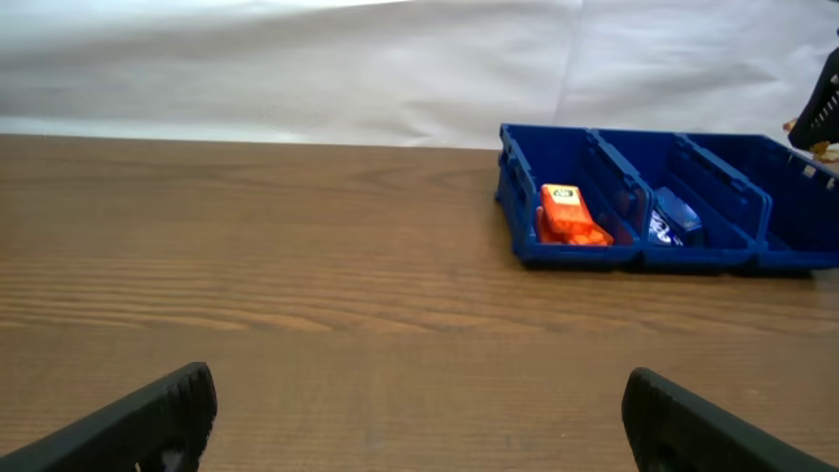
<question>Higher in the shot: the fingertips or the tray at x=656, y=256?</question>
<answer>In the shot, the tray at x=656, y=256 appears higher than the fingertips.</answer>
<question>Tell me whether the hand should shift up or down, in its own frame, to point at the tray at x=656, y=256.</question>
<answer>In the gripper frame, pointing straight at the tray at x=656, y=256 requires the gripper to move down.</answer>
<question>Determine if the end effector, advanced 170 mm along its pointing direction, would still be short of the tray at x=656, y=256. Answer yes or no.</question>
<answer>Yes.</answer>
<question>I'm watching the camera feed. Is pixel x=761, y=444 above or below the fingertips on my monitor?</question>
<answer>In the picture, pixel x=761, y=444 is below the fingertips.</answer>
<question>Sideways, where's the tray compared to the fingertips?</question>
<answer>Relative to the jaws, the side-to-side position of the tray is 193 mm right.</answer>
